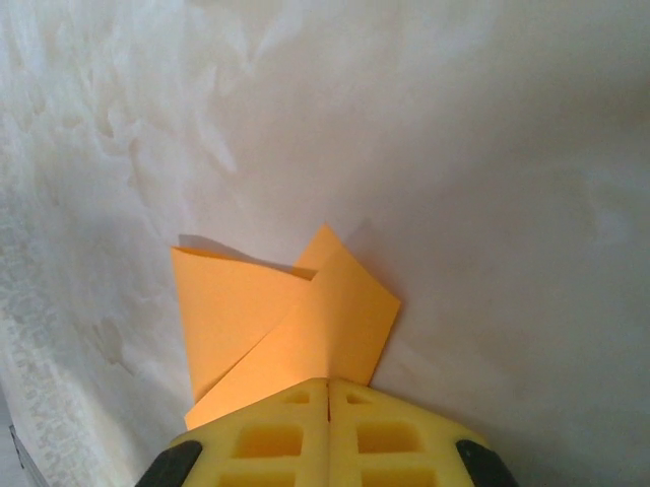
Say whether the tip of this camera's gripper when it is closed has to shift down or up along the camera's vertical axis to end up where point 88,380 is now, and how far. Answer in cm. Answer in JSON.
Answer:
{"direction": "down", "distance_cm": 4.7}

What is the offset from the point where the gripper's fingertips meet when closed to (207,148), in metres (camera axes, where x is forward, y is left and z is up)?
(0.011, 0.031, 0.061)

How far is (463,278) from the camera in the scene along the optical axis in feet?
0.216

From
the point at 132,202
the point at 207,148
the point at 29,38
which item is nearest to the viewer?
the point at 207,148

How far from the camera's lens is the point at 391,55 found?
0.213ft

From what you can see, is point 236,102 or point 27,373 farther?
point 27,373

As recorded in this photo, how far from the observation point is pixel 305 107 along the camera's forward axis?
3.13 inches

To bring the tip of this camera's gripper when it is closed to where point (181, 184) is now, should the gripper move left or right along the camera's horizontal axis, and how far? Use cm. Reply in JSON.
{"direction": "left", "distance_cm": 4.3}

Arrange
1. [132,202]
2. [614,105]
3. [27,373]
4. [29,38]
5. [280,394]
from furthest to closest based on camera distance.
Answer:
1. [27,373]
2. [29,38]
3. [132,202]
4. [280,394]
5. [614,105]

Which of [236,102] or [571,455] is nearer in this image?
[571,455]

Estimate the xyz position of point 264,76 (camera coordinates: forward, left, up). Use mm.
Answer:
(85, 13, 37)

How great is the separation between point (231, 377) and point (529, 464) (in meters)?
0.082

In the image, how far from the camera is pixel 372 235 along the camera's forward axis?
76 mm

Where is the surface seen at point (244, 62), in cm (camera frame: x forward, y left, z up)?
(8.8, 1.8, 4.1)

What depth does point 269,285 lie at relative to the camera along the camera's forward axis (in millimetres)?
97

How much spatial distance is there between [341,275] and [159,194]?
76 millimetres

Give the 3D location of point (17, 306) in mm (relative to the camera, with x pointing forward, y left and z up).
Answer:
(347, 270, -52)

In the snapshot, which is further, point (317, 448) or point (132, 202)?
point (132, 202)

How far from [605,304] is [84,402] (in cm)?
30.6

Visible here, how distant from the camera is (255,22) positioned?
8.3cm

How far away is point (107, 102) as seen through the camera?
137mm

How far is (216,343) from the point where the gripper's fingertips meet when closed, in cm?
4.4

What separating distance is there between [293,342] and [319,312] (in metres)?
0.014

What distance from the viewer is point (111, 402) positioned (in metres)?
0.223

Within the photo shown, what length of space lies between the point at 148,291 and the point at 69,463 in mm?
317

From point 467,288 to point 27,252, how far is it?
30.8 centimetres

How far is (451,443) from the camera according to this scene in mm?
63
